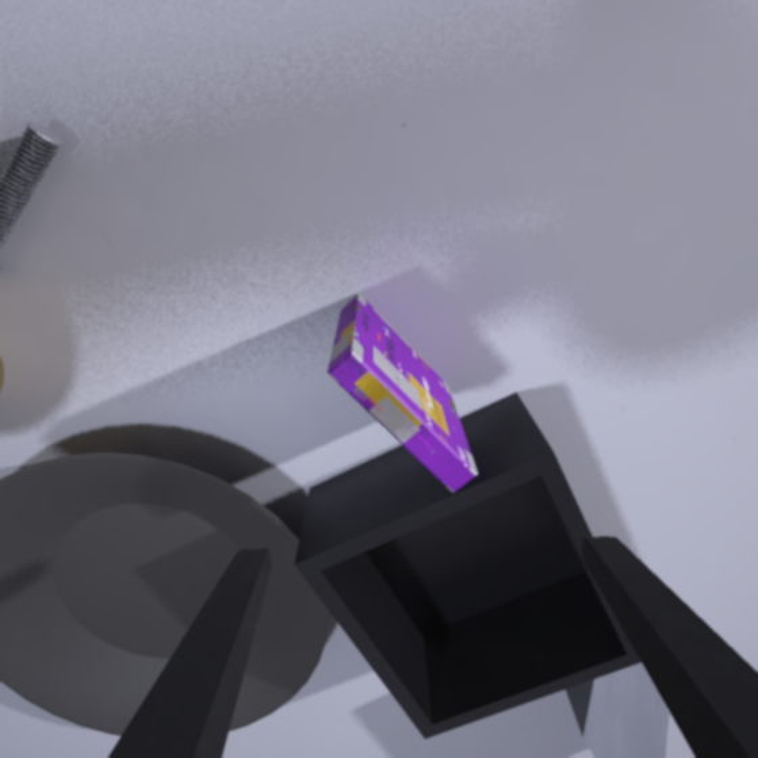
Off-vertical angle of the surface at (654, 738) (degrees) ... 33
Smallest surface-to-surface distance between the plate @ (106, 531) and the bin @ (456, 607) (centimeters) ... 0.8
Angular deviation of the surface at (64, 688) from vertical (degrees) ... 60
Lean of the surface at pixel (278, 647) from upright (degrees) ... 60
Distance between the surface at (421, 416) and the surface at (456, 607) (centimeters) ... 16.9
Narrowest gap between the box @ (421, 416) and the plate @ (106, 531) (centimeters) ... 8.4
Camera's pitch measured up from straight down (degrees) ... 22
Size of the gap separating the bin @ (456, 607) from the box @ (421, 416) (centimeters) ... 1.5
